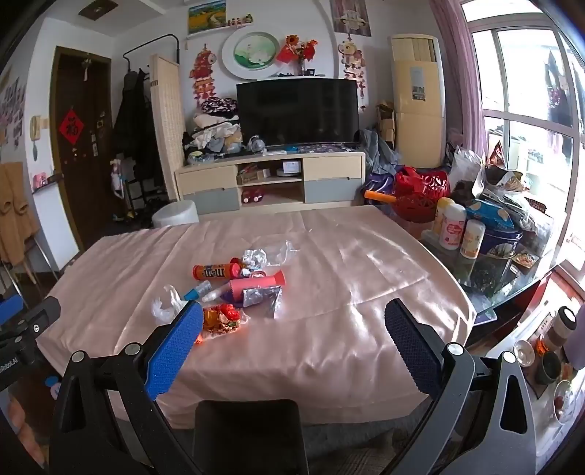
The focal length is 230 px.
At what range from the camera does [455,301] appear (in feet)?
0.982

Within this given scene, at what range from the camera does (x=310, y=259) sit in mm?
471

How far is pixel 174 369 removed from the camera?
0.072 metres

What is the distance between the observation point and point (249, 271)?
406 millimetres

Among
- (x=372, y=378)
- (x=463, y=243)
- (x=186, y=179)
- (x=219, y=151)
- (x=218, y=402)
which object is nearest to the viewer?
(x=372, y=378)

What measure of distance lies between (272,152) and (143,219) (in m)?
1.407

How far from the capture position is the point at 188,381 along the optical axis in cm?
26.0

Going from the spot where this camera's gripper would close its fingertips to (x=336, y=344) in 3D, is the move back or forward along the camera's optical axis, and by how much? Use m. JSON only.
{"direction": "forward", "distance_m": 0.147}

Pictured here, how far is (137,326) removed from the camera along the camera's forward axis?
30.3 cm

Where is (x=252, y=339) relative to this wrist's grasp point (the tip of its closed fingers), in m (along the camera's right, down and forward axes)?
(-0.057, 0.104, 0.165)

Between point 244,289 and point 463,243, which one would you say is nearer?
point 244,289

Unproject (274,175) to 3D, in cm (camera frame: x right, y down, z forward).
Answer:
(-14.1, -52.2, 176.4)

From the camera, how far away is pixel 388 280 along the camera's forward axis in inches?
15.07

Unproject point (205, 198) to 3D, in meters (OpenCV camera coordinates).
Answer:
(-0.678, -0.330, 1.661)

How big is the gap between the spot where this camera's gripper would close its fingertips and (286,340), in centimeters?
19.1

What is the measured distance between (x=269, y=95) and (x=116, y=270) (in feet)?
6.004

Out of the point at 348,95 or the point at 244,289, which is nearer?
the point at 244,289

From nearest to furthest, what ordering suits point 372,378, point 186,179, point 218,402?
point 372,378, point 218,402, point 186,179

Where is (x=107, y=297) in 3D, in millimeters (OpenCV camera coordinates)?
(-413, 127, 366)

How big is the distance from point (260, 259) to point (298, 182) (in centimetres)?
151.1

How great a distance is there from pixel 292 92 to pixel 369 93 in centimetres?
79.0

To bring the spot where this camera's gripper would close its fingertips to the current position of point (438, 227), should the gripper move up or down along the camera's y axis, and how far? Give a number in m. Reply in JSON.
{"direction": "up", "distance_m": 0.071}

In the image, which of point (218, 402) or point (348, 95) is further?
point (348, 95)

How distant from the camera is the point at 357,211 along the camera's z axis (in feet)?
2.237

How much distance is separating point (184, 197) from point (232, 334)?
161.1 centimetres

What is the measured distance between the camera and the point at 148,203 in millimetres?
1924

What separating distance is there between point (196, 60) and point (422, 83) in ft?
6.874
